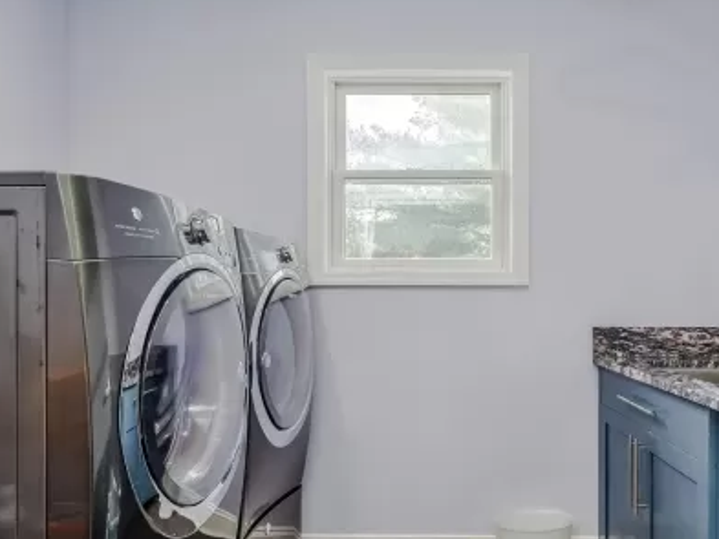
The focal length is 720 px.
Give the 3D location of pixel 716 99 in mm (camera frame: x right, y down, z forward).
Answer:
(1423, -678, 2773)

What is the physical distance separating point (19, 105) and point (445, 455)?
2.01 meters

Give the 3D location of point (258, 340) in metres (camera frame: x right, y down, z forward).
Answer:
(-0.29, 0.21, 2.16)

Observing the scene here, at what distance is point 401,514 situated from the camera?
2.82 metres

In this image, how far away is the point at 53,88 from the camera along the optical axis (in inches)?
115

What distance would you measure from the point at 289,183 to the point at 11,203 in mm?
1743

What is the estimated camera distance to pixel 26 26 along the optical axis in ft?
8.97

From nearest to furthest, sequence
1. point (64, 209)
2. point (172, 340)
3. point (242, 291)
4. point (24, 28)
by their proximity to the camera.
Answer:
1. point (64, 209)
2. point (172, 340)
3. point (242, 291)
4. point (24, 28)

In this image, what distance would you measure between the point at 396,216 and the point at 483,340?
0.62 metres

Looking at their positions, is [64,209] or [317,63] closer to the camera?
[64,209]

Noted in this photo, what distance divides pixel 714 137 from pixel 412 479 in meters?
1.82

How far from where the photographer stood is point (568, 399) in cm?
278

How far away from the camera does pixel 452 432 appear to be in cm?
282

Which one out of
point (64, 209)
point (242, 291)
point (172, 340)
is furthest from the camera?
point (242, 291)

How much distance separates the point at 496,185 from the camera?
289 centimetres

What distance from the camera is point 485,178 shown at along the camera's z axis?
290 cm

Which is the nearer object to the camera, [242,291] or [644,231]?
[242,291]

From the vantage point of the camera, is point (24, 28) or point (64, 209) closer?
point (64, 209)

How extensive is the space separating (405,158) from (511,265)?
621 mm

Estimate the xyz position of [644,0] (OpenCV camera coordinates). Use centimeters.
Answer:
(113, -106, 280)

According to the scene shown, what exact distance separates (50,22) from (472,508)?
2.47m

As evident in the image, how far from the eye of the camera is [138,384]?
131 centimetres

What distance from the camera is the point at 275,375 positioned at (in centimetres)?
233
